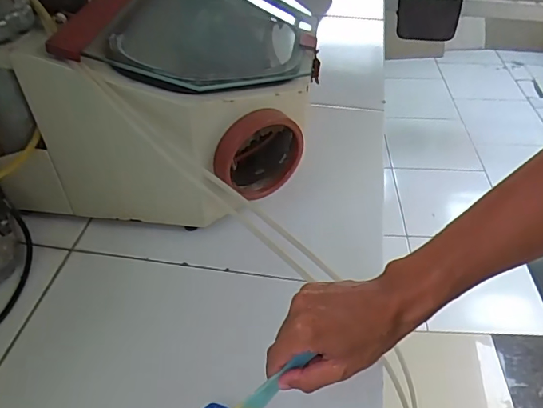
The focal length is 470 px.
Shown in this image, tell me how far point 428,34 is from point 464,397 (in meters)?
1.61

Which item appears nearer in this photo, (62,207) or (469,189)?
(62,207)

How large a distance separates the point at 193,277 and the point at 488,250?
0.35 metres

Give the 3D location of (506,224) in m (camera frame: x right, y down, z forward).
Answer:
(0.189, 0.016, 0.371)

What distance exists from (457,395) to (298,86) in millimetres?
1132

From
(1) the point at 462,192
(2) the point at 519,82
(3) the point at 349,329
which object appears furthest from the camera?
(2) the point at 519,82

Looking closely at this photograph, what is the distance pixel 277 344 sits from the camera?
0.40m

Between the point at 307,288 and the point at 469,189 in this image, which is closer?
the point at 307,288

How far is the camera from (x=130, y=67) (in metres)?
0.48

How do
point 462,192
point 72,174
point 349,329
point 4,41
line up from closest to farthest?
1. point 349,329
2. point 4,41
3. point 72,174
4. point 462,192

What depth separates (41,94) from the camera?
0.51m

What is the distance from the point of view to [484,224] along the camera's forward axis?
380mm

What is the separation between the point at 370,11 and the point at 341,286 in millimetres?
1221

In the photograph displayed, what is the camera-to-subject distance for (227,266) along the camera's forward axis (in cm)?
58.7

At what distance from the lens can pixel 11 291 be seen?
56.6 cm

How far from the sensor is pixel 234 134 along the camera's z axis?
0.53 m

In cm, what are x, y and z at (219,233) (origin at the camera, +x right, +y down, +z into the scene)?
(-6.8, 3.8, 60.7)

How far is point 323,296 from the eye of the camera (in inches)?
15.22

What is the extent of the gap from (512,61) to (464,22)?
1.868ft

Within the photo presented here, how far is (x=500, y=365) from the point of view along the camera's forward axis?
1.32 metres

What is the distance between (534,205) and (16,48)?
1.691ft

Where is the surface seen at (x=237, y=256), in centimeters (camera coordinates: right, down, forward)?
(-4.3, 6.6, 58.9)

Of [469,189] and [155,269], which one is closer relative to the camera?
[155,269]
